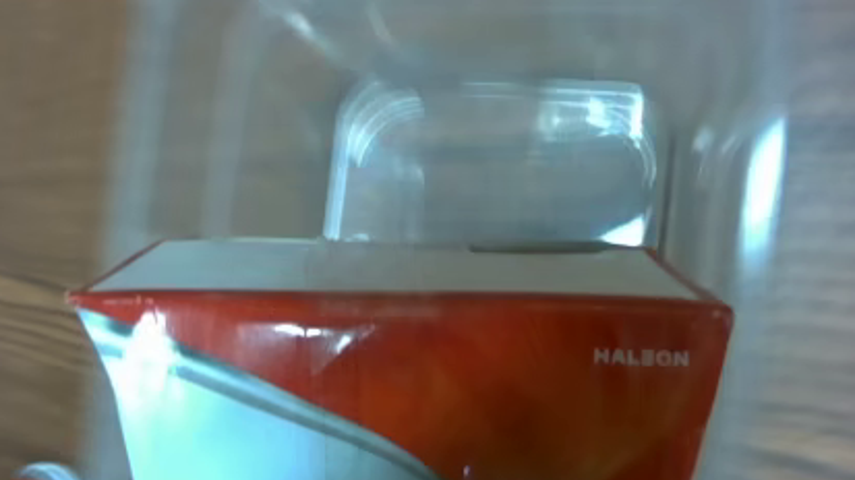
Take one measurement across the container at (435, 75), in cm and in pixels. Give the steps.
True size ≈ 25.2 cm
Edge pixels: (117, 150), (773, 229)
Apparent size = sqrt((773 - 117)^2 + (229 - 150)^2) = 661 px
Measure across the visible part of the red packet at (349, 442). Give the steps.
True size ≈ 5.4 cm
Edge pixels: (127, 442), (698, 442)
Apparent size = 698 - 127 = 571 px
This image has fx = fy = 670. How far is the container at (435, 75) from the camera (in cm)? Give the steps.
Depth = focal length * true size / apparent size = 670 * 25.2 / 661 = 25.5 cm
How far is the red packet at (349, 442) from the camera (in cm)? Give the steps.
Depth = focal length * true size / apparent size = 670 * 5.4 / 571 = 6.3 cm
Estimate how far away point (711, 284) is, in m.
0.213
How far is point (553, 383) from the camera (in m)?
0.062
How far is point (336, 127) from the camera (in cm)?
25.6
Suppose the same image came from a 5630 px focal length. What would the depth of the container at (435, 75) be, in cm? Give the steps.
Depth = focal length * true size / apparent size = 5630 * 25.2 / 661 = 214.6 cm
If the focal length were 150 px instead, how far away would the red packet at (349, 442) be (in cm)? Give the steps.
Depth = focal length * true size / apparent size = 150 * 5.4 / 571 = 1.4 cm
